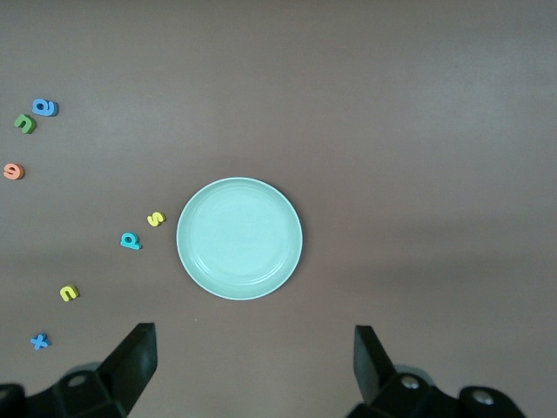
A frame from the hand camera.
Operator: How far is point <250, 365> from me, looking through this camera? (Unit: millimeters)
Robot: 592 millimeters
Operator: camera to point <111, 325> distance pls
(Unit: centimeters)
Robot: 58.5 centimeters
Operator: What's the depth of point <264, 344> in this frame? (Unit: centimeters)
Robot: 58.5 centimeters
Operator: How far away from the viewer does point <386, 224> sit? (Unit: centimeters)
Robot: 54.9 centimeters
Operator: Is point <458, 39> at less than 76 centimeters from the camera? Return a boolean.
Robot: true
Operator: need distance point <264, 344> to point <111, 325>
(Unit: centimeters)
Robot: 26.9 centimeters
